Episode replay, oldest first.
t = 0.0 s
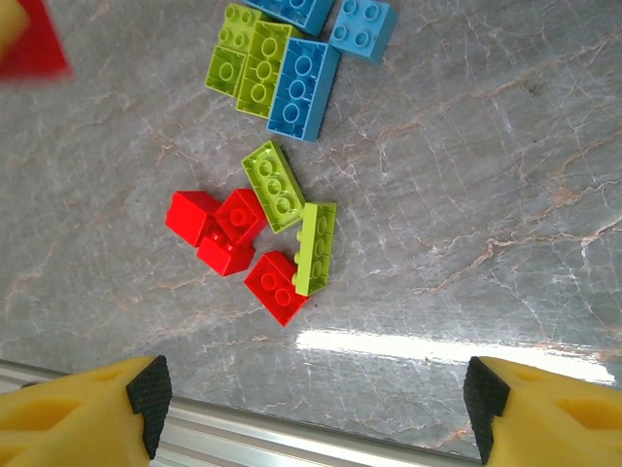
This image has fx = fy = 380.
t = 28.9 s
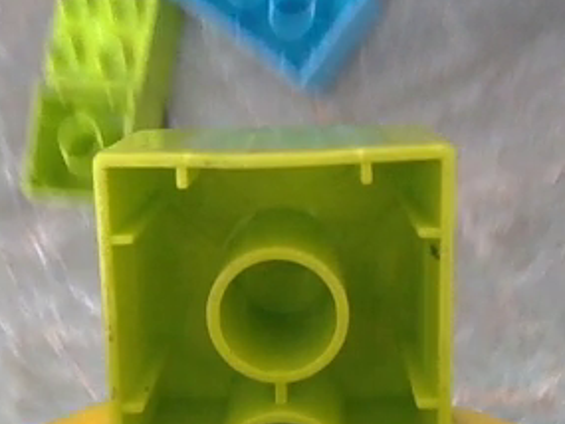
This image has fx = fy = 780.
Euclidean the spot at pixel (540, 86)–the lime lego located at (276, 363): 155 mm
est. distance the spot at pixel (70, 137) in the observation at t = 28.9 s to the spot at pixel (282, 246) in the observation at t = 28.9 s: 162 mm
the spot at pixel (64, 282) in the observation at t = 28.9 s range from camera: 242 mm
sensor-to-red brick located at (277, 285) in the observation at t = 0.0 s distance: 281 mm
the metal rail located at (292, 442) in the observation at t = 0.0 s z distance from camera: 315 mm
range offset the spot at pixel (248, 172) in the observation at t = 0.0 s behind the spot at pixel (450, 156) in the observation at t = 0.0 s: 56 mm
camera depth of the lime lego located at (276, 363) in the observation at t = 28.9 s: 75 mm
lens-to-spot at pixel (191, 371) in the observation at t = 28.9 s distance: 84 mm
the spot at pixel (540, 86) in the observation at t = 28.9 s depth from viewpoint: 205 mm
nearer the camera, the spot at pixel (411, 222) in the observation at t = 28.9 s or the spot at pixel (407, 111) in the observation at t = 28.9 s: the spot at pixel (411, 222) in the observation at t = 28.9 s
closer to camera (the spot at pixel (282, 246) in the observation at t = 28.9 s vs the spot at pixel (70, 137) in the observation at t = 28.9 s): the spot at pixel (282, 246) in the observation at t = 28.9 s
